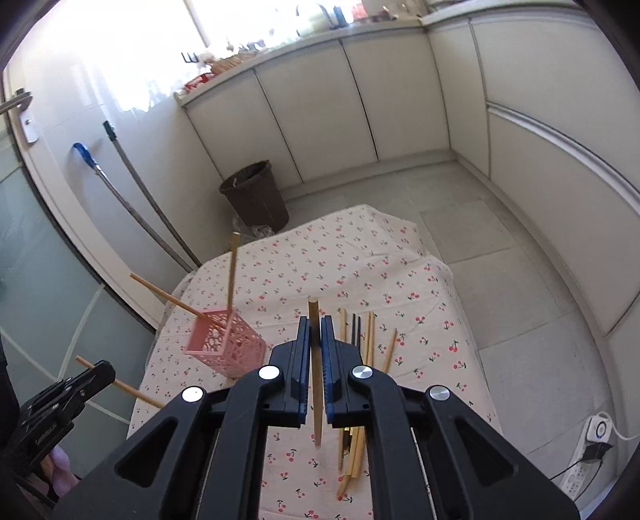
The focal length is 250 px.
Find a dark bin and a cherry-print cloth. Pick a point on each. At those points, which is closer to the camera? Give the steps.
Dark bin: pixel (254, 195), depth ≈ 98.8 cm
Cherry-print cloth: pixel (361, 259), depth ≈ 44.5 cm
Compare the depths: 44.5 < 98.8
Closer to the camera: cherry-print cloth
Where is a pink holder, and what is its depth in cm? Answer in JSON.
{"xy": [230, 347], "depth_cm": 29.8}
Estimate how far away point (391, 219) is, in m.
0.532
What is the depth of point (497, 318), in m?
0.503
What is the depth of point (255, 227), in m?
1.067
